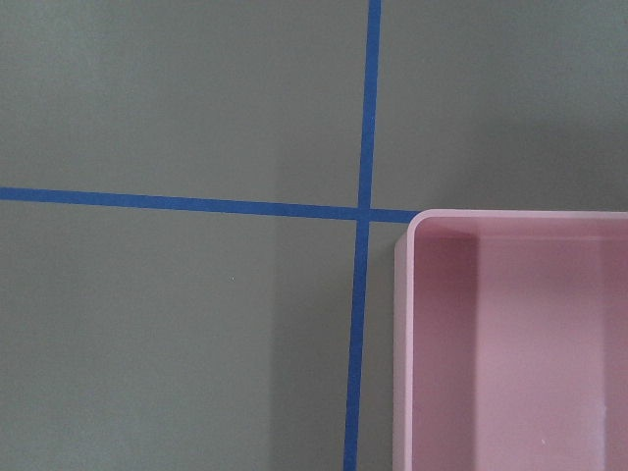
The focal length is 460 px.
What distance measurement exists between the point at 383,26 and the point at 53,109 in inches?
10.88

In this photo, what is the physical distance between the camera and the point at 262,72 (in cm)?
36.9

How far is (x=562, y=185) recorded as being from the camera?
1.181 ft

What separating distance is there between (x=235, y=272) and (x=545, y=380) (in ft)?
0.831

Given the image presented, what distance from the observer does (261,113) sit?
36.7 centimetres

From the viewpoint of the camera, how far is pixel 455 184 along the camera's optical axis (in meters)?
0.362

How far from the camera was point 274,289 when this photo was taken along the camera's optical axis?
0.360 meters

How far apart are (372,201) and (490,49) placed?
15.6cm

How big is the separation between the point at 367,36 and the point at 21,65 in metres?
0.285

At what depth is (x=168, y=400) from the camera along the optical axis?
0.357m

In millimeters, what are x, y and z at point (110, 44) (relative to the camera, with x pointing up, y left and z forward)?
(158, 167, 372)

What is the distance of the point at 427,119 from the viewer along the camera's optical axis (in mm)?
365

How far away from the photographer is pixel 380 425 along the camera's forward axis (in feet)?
1.158

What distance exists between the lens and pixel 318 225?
362 millimetres

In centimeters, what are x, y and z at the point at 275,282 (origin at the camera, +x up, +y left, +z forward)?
(-3.5, 3.1, 36.0)

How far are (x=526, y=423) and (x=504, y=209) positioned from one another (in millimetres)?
165

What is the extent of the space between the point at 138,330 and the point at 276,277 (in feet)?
0.381

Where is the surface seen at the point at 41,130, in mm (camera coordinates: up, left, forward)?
(88, 222, 370)
